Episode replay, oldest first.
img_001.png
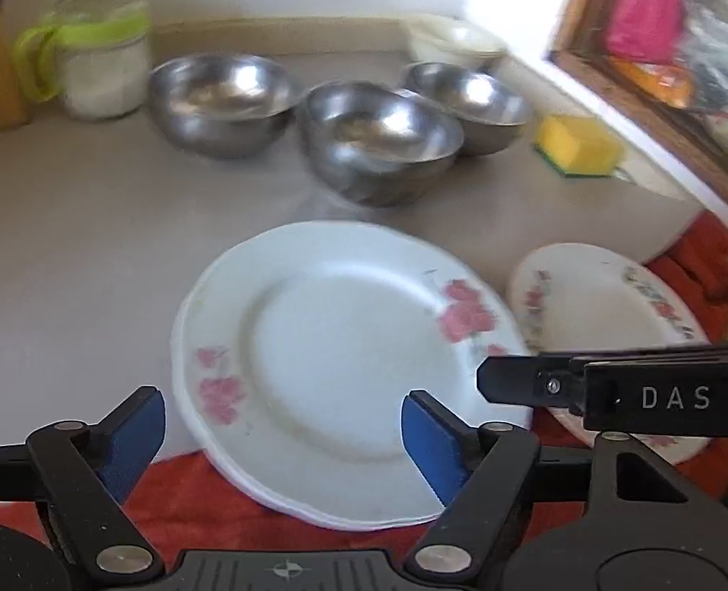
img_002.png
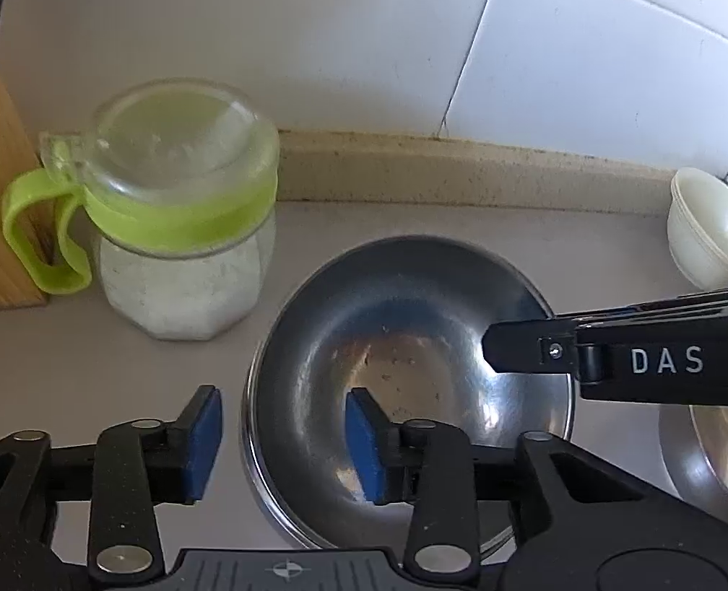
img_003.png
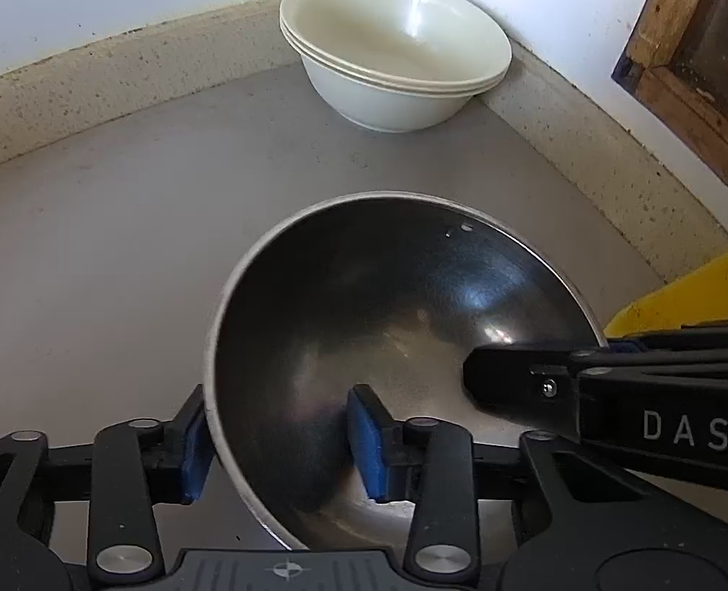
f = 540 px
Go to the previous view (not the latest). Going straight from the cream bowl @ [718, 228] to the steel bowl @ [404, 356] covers 37 cm.
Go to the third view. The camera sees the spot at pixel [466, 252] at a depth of 16 cm.
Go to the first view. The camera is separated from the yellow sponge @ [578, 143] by 47 cm.
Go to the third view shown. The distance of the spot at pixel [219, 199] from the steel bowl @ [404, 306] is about 11 cm.
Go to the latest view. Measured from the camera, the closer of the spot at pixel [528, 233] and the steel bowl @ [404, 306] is the steel bowl @ [404, 306].
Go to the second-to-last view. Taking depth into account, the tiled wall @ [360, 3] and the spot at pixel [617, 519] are 25 cm apart.
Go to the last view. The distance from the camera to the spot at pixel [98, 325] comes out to 18 cm.
